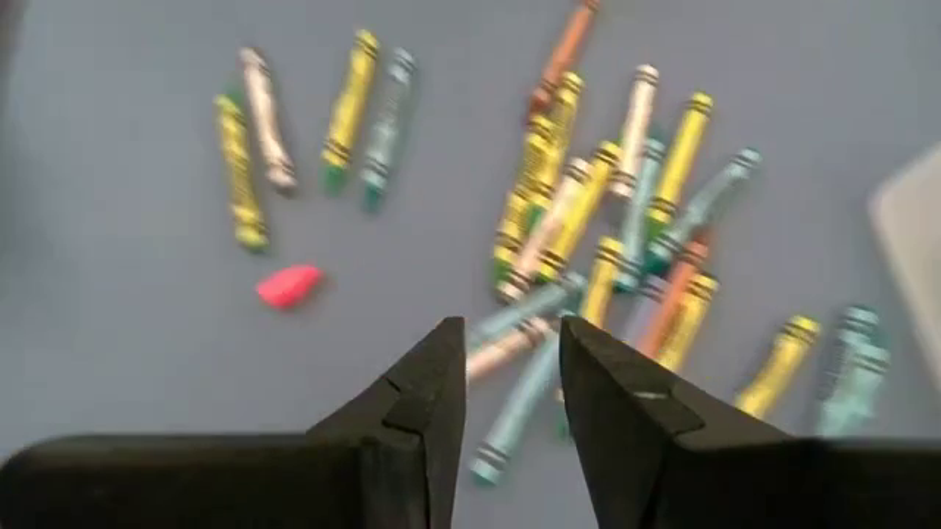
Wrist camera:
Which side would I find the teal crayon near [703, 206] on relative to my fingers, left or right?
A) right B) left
A
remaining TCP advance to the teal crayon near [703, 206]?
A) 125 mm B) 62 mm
A
